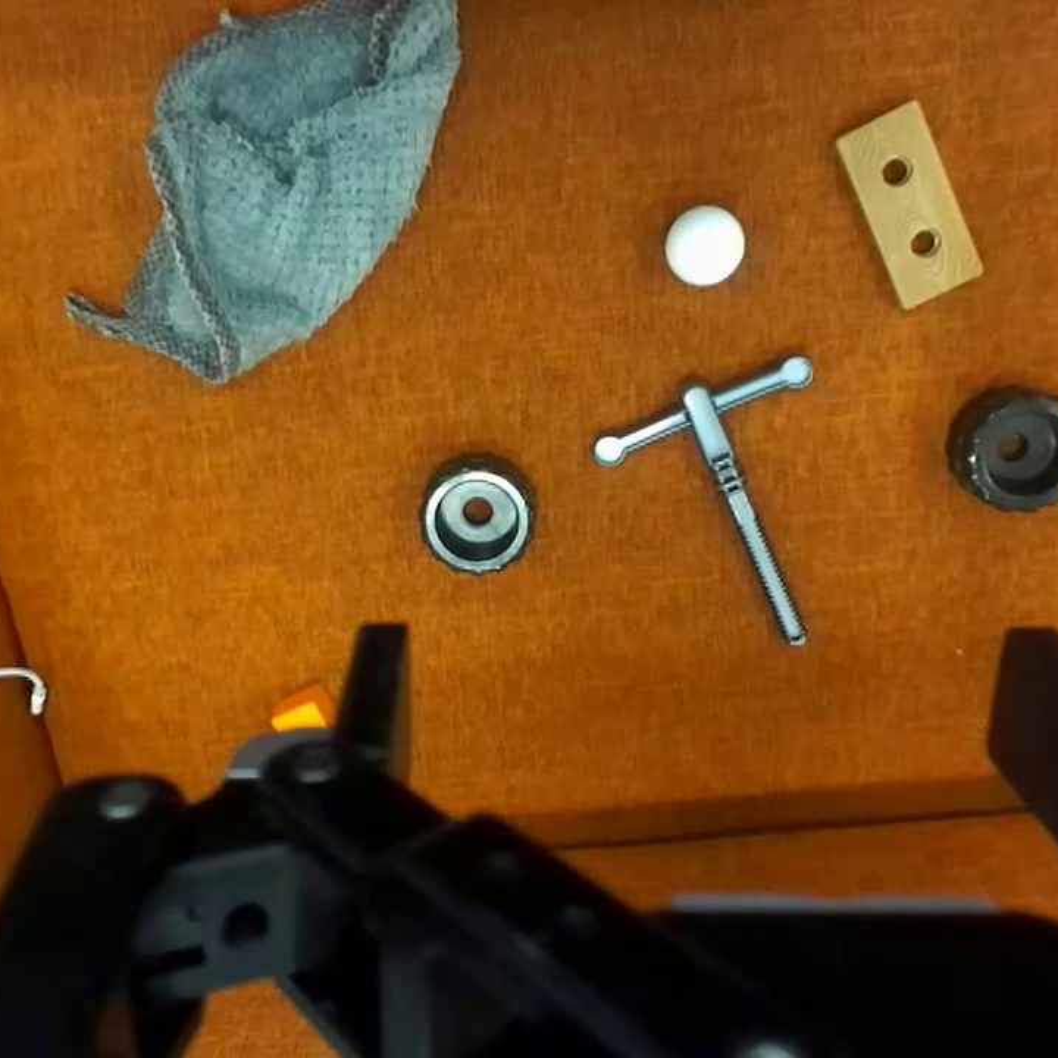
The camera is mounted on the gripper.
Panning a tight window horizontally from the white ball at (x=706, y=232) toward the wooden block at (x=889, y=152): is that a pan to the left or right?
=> Right
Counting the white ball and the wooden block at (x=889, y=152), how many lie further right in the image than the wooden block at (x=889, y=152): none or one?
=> None
